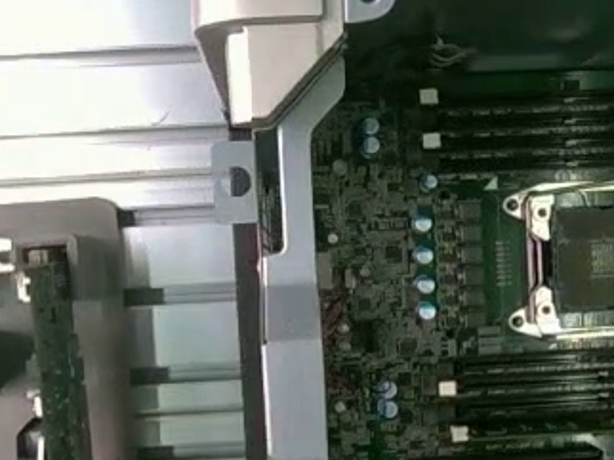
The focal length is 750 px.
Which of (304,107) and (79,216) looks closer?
(304,107)

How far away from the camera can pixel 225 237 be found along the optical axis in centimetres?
37.7

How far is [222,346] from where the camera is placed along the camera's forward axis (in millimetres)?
374

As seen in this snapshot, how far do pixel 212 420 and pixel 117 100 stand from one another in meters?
0.17

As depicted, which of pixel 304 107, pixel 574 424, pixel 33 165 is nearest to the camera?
pixel 304 107

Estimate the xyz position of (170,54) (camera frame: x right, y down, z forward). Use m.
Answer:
(-0.068, -0.086, 0.382)

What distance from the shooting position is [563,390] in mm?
357

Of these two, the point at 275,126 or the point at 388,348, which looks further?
the point at 388,348

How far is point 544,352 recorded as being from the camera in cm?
35.8

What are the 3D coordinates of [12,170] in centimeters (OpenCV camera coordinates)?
(-14.7, -2.9, 37.7)

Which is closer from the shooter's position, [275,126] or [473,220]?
[275,126]

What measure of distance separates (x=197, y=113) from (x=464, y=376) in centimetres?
18.4

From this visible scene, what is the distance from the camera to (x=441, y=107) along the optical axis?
35.7 cm

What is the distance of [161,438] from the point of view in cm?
37.1

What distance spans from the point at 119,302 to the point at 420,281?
0.15 meters

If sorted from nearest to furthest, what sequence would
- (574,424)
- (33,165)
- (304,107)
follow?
(304,107) → (574,424) → (33,165)

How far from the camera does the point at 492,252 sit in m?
0.36

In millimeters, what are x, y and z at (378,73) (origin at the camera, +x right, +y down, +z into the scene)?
(32, -70, 345)

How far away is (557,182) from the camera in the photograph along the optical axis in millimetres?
363

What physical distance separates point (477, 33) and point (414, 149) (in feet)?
0.25

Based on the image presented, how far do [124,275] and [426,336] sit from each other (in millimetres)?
152

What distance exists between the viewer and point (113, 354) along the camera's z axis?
1.204 feet

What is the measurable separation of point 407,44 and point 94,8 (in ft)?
0.56
